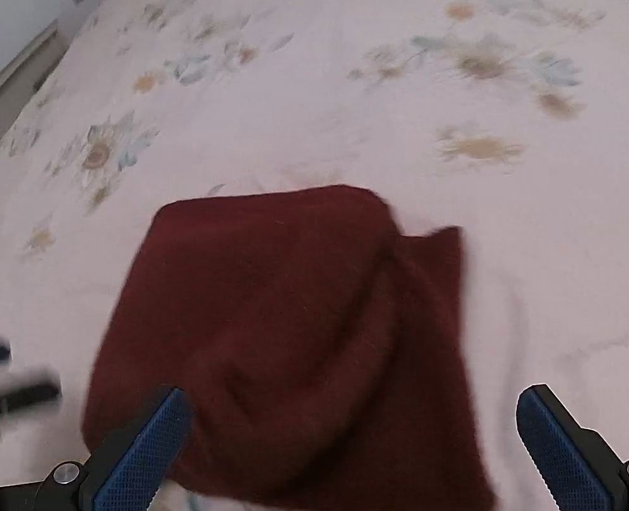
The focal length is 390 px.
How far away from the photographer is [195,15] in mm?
789

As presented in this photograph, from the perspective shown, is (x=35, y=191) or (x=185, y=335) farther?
(x=35, y=191)

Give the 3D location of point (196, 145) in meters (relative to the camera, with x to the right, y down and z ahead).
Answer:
(-0.146, -0.134, 0.454)

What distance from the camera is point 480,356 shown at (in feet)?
0.80

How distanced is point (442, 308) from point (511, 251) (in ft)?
0.28

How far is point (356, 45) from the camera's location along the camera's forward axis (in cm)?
50.3

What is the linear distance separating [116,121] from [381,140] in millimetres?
465

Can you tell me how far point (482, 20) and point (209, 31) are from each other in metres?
0.53

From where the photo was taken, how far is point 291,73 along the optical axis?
49.8 cm

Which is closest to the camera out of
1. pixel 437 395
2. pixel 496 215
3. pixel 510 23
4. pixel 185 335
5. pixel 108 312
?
pixel 437 395

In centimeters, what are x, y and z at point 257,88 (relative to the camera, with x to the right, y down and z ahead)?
(-8.2, -22.6, 49.7)

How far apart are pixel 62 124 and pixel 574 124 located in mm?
889

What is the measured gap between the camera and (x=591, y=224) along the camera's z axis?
0.872 ft

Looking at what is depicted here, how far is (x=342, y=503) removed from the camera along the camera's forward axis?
20.9cm

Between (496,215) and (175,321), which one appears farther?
(496,215)

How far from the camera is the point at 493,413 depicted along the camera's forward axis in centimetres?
22.1

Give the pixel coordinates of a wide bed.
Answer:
(586, 232)

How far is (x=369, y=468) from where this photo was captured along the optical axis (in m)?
0.21
